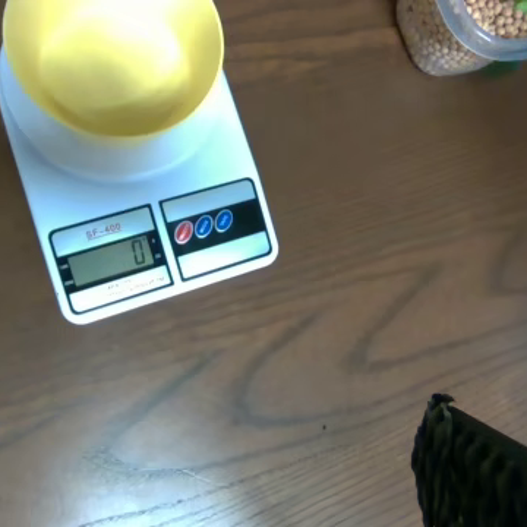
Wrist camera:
* **lateral move to align with the white scale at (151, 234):** 3.0 centimetres to the left.
* **Wrist image vertical direction from the gripper's centerline for the yellow bowl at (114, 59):** Up.
* **remaining gripper advance to the yellow bowl:** 25.4 centimetres.
* **fingers to the display forward along the approach axis:** 20.8 centimetres.
* **the display left/right of gripper:** Left.
* **sideways offset of the yellow bowl from fingertips:** 5.2 centimetres to the left.
